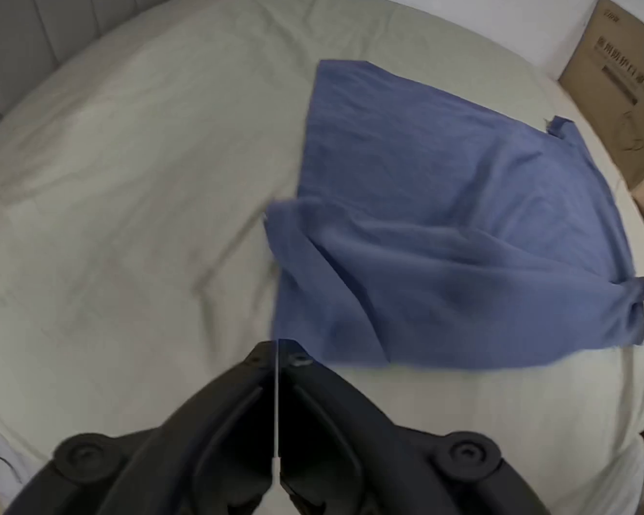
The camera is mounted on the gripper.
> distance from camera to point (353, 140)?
About 25.8 cm.
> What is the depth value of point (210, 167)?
About 21.3 cm.
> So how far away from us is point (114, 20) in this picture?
About 34.5 cm.
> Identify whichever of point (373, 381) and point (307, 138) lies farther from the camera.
Point (307, 138).
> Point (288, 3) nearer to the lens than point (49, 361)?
No.
